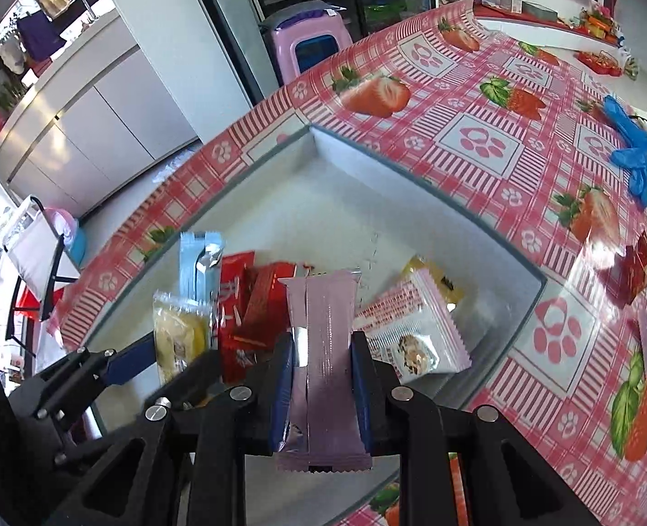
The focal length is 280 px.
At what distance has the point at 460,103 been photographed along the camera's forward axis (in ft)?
0.78

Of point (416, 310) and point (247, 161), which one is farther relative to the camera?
point (247, 161)

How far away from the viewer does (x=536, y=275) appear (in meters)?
0.12

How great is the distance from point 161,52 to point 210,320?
1.05 m

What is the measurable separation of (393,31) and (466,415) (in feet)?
1.19

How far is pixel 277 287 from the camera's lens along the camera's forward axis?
0.515ft

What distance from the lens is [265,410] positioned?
7.1 cm

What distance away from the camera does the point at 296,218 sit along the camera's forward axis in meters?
0.21

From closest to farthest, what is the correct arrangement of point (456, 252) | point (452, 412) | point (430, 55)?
1. point (452, 412)
2. point (456, 252)
3. point (430, 55)

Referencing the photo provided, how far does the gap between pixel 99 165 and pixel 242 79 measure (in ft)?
2.71

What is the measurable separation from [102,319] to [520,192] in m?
0.35

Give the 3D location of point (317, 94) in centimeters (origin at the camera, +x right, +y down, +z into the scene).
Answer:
(-0.6, -16.1, 23.6)

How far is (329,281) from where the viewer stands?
126 mm

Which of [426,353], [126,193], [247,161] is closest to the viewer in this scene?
[426,353]

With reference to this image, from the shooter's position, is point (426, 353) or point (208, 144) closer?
point (426, 353)

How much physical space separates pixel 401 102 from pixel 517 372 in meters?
0.27

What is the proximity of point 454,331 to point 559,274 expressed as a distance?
0.359ft

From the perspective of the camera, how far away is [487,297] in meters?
0.15

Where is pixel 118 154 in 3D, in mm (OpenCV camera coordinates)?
(-975, -521, 1007)

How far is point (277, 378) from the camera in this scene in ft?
0.27

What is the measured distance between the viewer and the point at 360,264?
0.18m

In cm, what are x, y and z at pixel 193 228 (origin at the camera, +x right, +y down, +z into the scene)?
(-9.6, -2.6, 19.2)

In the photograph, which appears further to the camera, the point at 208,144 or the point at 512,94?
the point at 512,94
